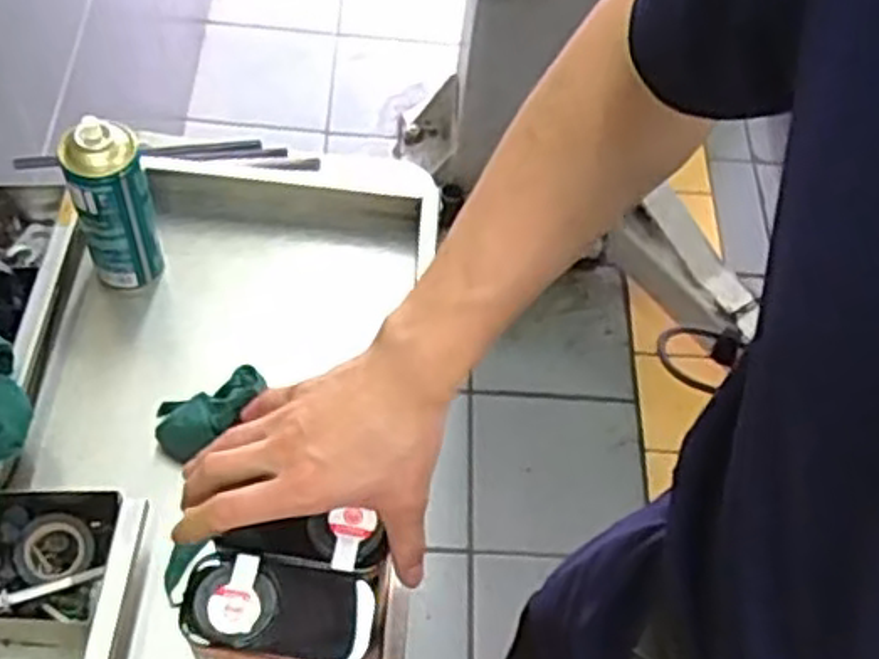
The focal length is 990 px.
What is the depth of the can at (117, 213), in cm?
86.9
